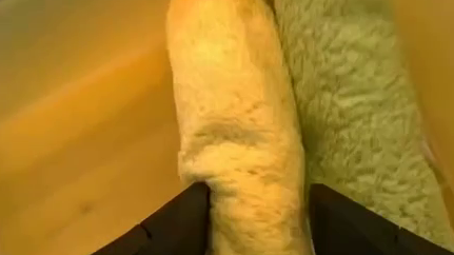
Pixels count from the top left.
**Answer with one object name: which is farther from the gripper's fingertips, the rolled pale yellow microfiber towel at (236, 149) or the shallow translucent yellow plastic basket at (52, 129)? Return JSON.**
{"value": "shallow translucent yellow plastic basket"}

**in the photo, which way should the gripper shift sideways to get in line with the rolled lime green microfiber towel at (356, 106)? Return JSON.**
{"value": "right"}

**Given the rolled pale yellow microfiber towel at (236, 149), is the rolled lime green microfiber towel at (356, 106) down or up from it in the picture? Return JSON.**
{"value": "up"}

